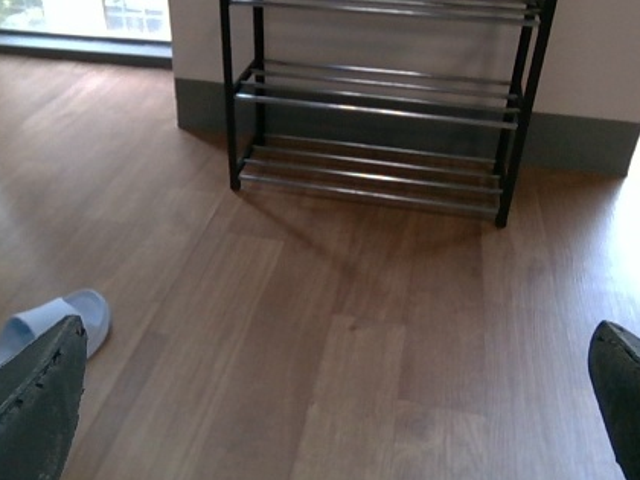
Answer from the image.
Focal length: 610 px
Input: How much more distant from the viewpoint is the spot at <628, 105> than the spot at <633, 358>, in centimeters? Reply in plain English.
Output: The range offset of the spot at <628, 105> beyond the spot at <633, 358> is 109 cm.
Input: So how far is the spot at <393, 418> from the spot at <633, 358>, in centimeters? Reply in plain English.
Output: Straight-line distance, the spot at <393, 418> to the spot at <633, 358>: 66 cm.
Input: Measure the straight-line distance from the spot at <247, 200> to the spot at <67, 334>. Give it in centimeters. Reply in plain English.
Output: distance from the spot at <247, 200> to the spot at <67, 334> is roughly 102 cm
